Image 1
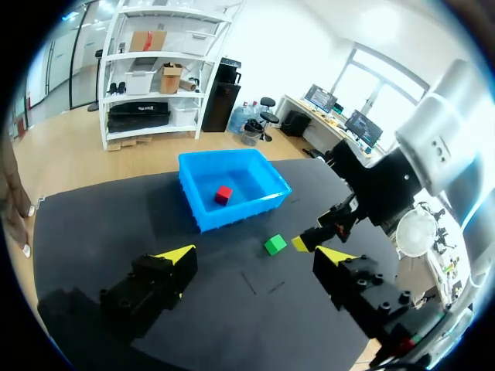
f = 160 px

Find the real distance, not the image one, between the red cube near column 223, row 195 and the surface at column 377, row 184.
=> 28.9cm
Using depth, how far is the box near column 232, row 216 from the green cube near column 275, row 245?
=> 10.3cm
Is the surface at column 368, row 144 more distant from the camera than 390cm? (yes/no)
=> No
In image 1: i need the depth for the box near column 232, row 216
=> 31.5cm
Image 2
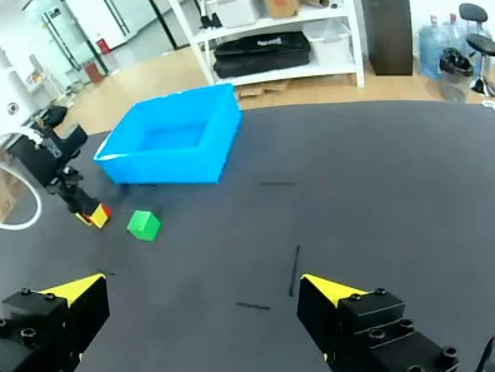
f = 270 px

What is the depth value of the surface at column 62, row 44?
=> 294.8cm
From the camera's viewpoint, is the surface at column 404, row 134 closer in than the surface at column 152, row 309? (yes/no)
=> No
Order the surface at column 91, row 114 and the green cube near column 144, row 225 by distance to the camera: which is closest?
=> The green cube near column 144, row 225
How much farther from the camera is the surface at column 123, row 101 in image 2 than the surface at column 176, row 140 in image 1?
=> 93.1cm
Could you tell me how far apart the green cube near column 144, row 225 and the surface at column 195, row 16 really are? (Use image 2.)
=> 341.0cm
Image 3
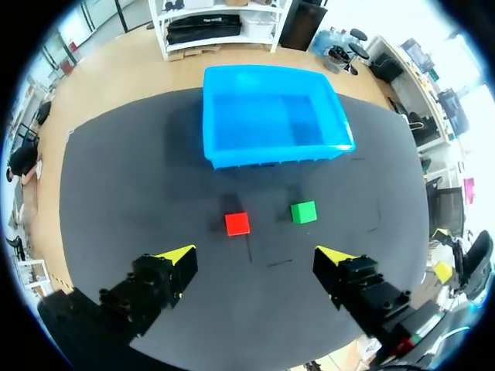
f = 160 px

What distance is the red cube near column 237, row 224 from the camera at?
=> 21.7cm
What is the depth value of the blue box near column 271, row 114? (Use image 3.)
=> 27.8cm
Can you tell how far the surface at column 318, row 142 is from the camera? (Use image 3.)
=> 28.6cm
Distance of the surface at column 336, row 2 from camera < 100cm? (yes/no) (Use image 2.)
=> No
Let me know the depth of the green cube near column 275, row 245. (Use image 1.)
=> 31.1cm
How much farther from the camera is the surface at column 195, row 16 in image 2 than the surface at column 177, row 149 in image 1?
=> 133.2cm
